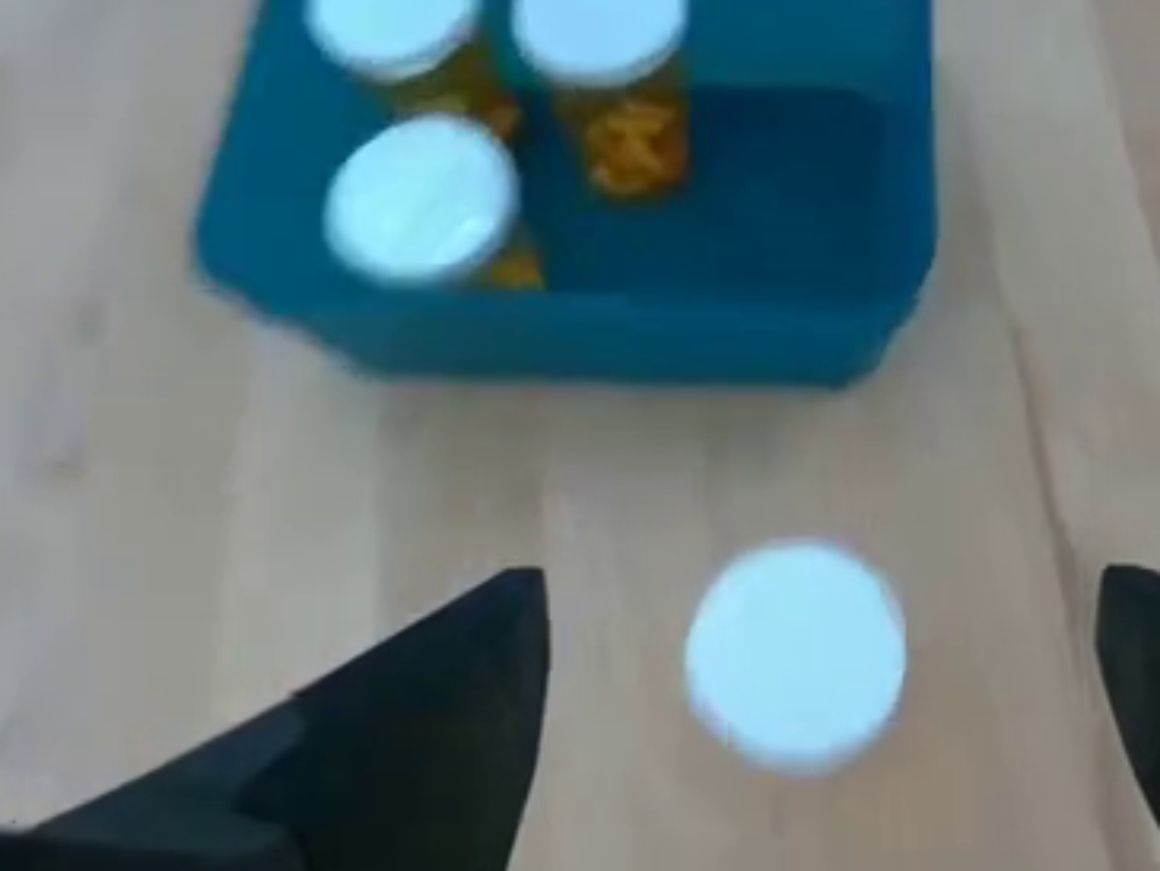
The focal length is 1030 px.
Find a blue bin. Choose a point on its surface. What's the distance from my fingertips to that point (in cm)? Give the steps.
Where the fingertips would meet: at (831, 618), depth ≈ 11.0 cm
Blue bin: at (796, 271), depth ≈ 31.3 cm
Ahead = object depth − fingertip depth = 31.3 − 11.0 = 20.3 cm
Right of the fingertips ≈ 0.8 cm
Down from the fingertips ≈ -7.0 cm
Total distance = √(ahead² + right² + down²) = √(20.3² + 0.8² + (-7.0)²) = 21.5 cm
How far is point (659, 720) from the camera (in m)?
0.271
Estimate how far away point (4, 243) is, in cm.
33.9
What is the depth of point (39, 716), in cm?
28.3
